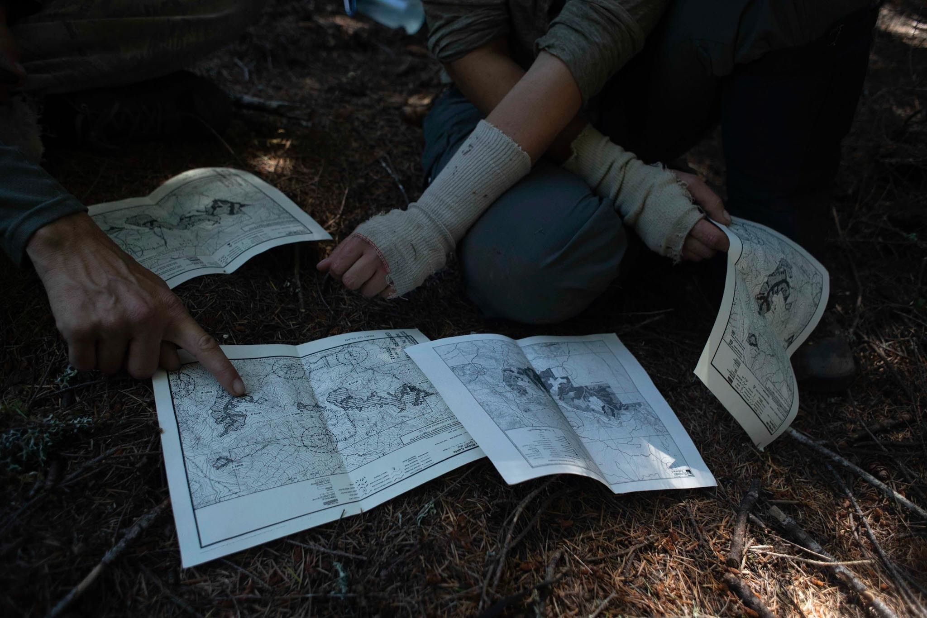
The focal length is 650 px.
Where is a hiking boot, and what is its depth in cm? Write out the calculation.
Location: (138, 112)
Endpoints: (42, 120), (231, 103)
Apparent size = sqrt((231 - 42)^2 + (120 - 103)^2) = 190 px
Physical size ≈ 27.6 cm
Distance from the camera = focal length * physical size / apparent size = 650 * 27.6 / 190 = 94.4 cm
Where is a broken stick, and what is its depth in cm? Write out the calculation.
Location: (742, 525)
Endpoints: (731, 567), (755, 478)
Apparent size = sqrt((755 - 731)^2 + (567 - 478)^2) = 92 px
Physical size ≈ 9.1 cm
Distance from the camera = focal length * physical size / apparent size = 650 * 9.1 / 92 = 64.3 cm
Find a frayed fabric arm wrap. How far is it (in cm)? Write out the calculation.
Location: (445, 207)
Endpoints: (388, 268), (512, 141)
Apparent size = sqrt((512 - 388)^2 + (268 - 141)^2) = 177 px
Physical size ≈ 21.1 cm
Distance from the camera = focal length * physical size / apparent size = 650 * 21.1 / 177 = 77.5 cm
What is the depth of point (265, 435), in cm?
63.4
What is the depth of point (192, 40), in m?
0.920
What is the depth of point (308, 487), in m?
0.607
